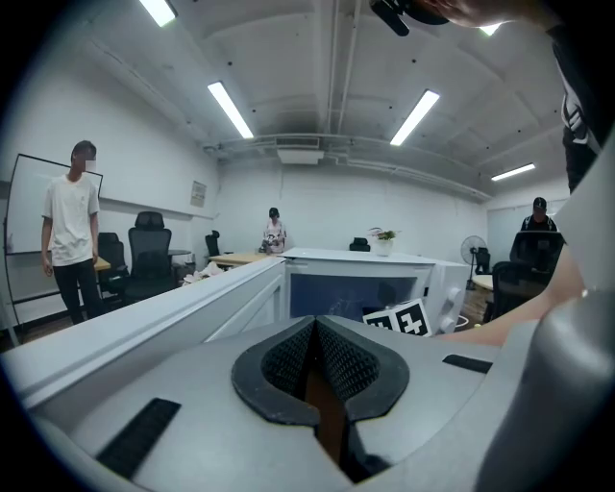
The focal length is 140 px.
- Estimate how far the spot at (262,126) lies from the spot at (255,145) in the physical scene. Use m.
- 0.48m
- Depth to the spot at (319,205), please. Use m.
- 3.54m
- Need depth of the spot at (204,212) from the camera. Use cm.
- 332cm
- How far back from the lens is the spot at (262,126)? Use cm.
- 268cm
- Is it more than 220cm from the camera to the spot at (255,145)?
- yes
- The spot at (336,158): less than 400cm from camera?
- yes
